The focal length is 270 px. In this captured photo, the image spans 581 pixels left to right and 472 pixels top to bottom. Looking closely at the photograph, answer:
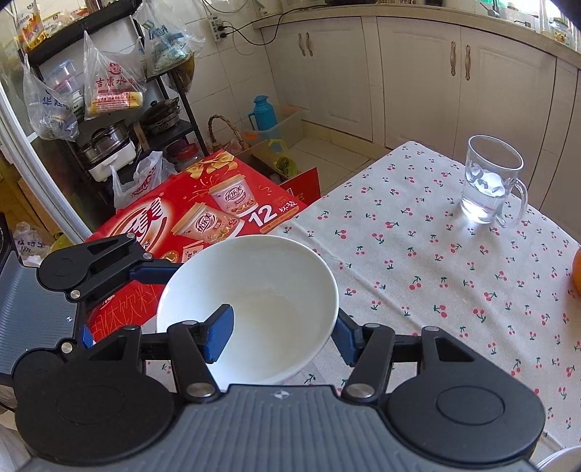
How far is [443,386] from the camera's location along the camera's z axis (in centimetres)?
5.3

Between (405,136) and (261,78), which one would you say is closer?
(405,136)

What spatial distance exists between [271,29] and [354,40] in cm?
58.8

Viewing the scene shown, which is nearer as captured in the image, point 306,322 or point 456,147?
point 306,322

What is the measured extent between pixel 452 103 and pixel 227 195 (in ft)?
3.121

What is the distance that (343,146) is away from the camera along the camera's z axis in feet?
4.892

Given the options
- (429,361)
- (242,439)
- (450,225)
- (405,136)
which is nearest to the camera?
(242,439)

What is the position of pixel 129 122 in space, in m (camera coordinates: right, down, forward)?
(-0.786, -0.658, 1.137)

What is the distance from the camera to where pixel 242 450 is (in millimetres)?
37

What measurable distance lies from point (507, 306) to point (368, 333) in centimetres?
24.1

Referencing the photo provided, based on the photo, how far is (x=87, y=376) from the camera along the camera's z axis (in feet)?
0.169

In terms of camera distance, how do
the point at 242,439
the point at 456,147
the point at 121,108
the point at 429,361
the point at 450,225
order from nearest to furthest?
the point at 242,439, the point at 429,361, the point at 450,225, the point at 121,108, the point at 456,147

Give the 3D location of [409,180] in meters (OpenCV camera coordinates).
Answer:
(0.194, -0.104, 0.367)

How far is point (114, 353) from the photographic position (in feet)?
0.237

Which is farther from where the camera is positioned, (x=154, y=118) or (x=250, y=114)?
(x=250, y=114)

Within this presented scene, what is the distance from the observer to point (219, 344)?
110 millimetres

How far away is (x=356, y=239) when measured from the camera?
31.8cm

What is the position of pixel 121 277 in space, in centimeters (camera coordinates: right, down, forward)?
(-10.9, 1.9, 16.1)

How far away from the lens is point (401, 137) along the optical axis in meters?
1.118

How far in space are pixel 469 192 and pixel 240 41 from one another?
1598mm

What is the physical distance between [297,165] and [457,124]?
34.65 inches

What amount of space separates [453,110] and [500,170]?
85.8 centimetres

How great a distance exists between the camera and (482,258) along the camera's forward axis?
0.258 meters
